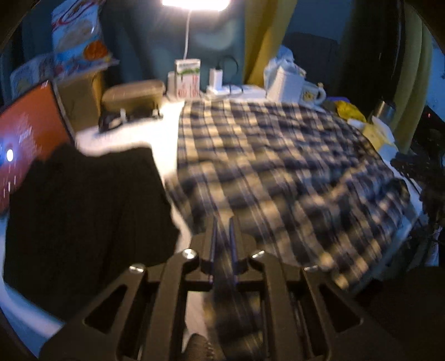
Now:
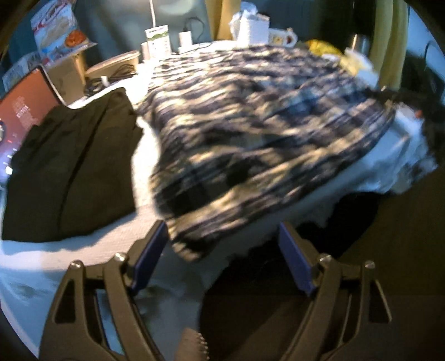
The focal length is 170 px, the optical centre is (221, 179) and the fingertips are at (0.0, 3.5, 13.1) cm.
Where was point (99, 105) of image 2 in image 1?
[119, 167]
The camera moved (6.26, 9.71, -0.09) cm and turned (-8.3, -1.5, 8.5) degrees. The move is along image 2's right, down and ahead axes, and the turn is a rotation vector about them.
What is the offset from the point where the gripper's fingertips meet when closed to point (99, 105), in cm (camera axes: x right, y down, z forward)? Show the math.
In image 1: (119, 167)
Lens distortion: too large to triangulate
Depth by eye ≈ 19.8 cm
Right of the camera ≈ -19.3 cm
Down from the camera ≈ -11.8 cm
From the fingertips = (right, down, depth) - fingertips = (-19.3, -11.8, 19.8) - (0.0, 3.5, 13.1) = (-19.3, -15.3, 6.7) cm
If I closed now, would that point be between the fingertips? no
